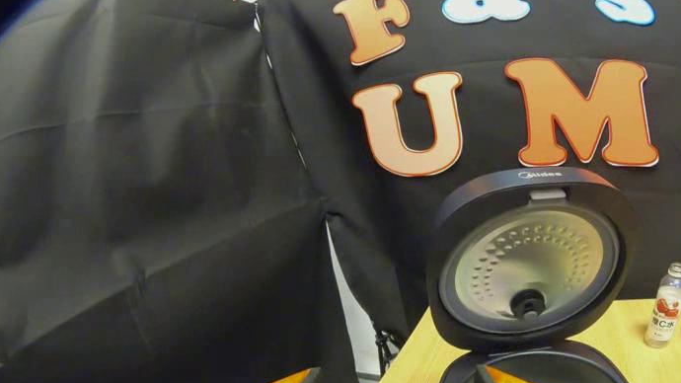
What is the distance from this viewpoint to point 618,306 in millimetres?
500

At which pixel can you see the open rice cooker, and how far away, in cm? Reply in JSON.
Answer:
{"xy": [529, 361], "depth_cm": 29.1}

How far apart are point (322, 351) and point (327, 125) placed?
0.947 meters

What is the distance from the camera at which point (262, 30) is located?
1.085 metres

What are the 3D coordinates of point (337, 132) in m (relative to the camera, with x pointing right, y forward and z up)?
(-0.016, 1.067, 0.229)

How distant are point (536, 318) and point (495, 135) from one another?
568mm

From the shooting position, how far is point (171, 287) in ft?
1.904

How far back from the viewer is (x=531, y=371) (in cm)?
28.5

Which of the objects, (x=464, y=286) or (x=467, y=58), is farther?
(x=467, y=58)

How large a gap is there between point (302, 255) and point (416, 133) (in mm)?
558

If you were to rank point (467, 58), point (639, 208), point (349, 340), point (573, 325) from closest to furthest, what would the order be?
1. point (573, 325)
2. point (639, 208)
3. point (467, 58)
4. point (349, 340)

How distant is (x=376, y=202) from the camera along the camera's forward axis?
1.070 m

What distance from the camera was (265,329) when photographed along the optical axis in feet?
2.673

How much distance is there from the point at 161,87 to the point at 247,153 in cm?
34.9

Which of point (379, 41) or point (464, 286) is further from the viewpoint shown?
point (379, 41)

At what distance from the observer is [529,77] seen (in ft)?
2.039

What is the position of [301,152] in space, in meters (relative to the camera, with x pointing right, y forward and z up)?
(-0.140, 1.111, 0.159)

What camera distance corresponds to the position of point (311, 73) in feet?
3.459
